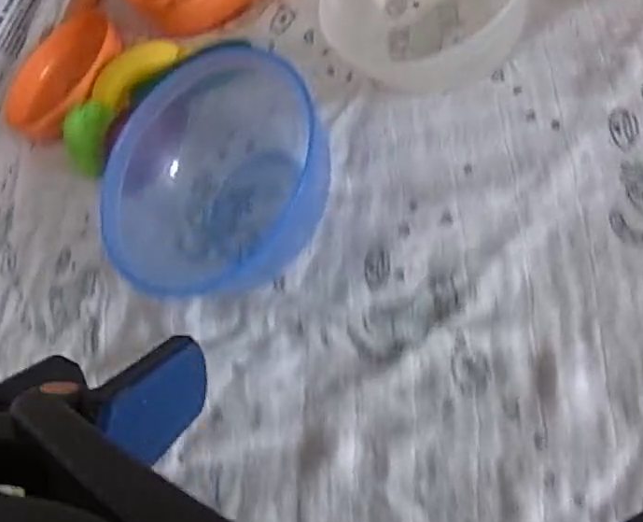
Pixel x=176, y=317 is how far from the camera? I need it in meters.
0.301 meters
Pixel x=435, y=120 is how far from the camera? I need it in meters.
0.271 meters
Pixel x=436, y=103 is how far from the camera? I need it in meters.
0.274 meters
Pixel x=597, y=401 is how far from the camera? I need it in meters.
0.204 meters
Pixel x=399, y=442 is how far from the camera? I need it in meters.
0.231 meters
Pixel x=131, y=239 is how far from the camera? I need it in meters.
0.283 meters
